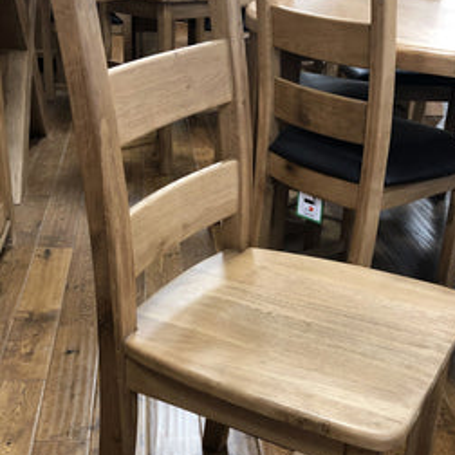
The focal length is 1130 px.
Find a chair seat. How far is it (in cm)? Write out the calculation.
Location: (282, 351)
Endpoints: (138, 322), (445, 358)
Size in the image = sqrt((445 - 138)^2 + (358 - 322)^2) = 309 px
True size: about 43.7 cm
Distance from the camera = focal length * true size / size in the image = 1130 * 43.7 / 309 = 159.8 cm
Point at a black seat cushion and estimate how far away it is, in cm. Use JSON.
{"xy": [403, 152], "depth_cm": 233.1}
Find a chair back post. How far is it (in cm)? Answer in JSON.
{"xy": [83, 87], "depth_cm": 144.5}
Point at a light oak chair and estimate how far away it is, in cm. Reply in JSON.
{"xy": [237, 295], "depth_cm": 170.7}
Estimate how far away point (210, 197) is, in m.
1.754
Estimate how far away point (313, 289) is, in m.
1.733
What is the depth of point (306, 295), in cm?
171.5
